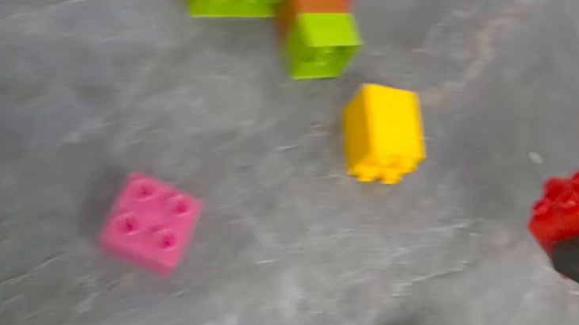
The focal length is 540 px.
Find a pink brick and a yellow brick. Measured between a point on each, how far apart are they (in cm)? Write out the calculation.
Pink brick: pixel (147, 230), depth ≈ 23.1 cm
Yellow brick: pixel (385, 134), depth ≈ 29.2 cm
Difference across the image ≈ 11.7 cm
Depth difference = 29.2 − 23.1 = 6.1 cm
Total distance = √(difference across the image² + depth difference²) = √(11.7² + 6.1²) = 13.2 cm
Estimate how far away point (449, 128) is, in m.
0.36
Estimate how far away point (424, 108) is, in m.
0.36
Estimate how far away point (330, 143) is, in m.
0.31
